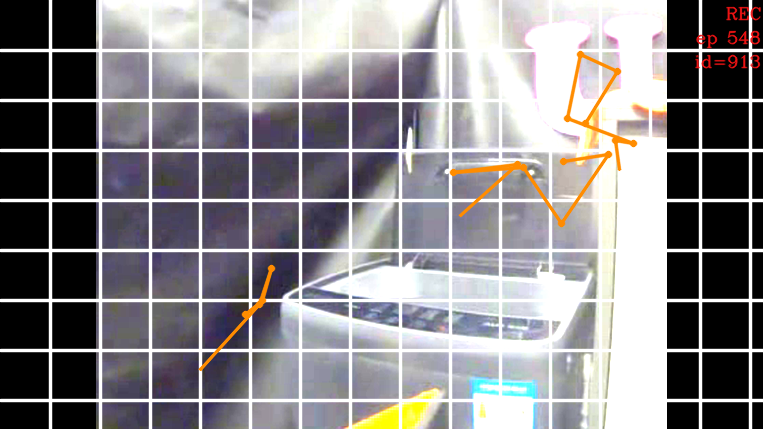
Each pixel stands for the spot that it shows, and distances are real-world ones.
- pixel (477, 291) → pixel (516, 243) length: 10.8 cm.
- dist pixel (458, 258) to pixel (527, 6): 72.4 cm.
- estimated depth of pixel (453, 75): 101.2 cm.
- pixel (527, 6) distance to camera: 94.3 cm.
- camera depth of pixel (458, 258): 74.3 cm.
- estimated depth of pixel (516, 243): 69.0 cm.
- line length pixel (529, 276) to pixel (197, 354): 60.1 cm.
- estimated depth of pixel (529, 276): 67.6 cm.
